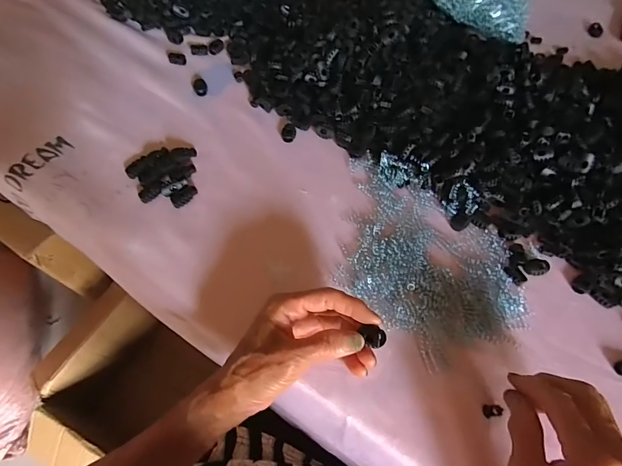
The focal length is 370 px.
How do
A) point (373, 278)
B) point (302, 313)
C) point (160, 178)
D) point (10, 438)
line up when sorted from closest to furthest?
1. point (302, 313)
2. point (373, 278)
3. point (160, 178)
4. point (10, 438)

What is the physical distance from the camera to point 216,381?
275mm

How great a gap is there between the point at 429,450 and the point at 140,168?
1.277 ft

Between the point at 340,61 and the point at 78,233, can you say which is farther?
the point at 340,61

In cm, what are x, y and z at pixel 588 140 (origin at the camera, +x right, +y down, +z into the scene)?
(30.3, -10.1, 40.4)

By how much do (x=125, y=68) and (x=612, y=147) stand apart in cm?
59.5

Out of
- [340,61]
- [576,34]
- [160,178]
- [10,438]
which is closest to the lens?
[160,178]

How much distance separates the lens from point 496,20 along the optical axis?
0.511 metres

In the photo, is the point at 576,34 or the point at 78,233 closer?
the point at 78,233

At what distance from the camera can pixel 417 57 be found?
461mm

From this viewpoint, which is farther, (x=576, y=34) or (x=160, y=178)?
(x=576, y=34)

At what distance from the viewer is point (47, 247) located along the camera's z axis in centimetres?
65.0

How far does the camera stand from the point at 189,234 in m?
0.379

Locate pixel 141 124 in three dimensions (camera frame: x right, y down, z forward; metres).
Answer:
(-0.200, -0.128, 0.437)

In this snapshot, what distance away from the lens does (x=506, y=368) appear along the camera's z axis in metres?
0.329

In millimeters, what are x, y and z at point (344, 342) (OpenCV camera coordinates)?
(25, 82, 278)

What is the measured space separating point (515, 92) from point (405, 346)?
327mm

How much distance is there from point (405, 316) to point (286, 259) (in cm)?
12.5

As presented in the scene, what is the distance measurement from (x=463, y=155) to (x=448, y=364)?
0.740 ft

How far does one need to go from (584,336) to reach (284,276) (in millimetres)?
287

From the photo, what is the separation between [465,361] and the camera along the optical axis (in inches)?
12.93

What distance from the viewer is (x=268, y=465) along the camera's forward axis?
381 millimetres

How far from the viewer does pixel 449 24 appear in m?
0.538
